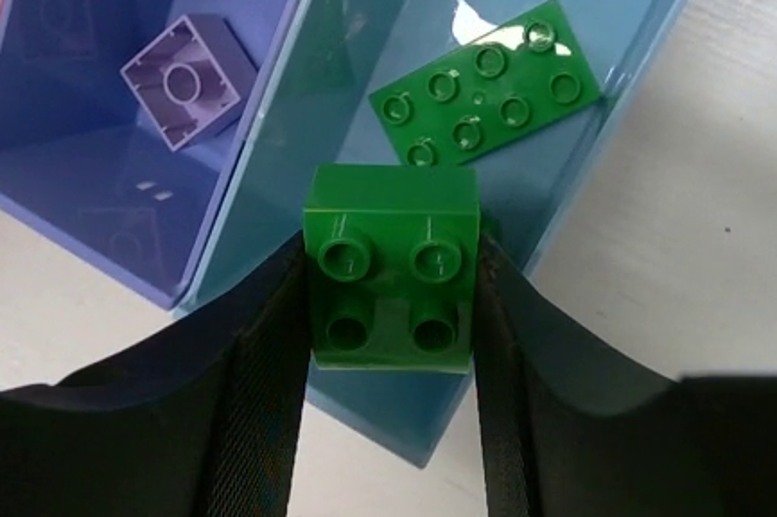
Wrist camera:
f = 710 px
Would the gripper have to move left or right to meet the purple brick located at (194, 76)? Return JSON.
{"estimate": "left"}
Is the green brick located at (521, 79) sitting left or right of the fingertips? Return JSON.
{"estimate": "right"}
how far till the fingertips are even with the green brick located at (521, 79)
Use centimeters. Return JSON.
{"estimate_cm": 6.8}
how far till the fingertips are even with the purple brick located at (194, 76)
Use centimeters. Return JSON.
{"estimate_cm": 8.3}
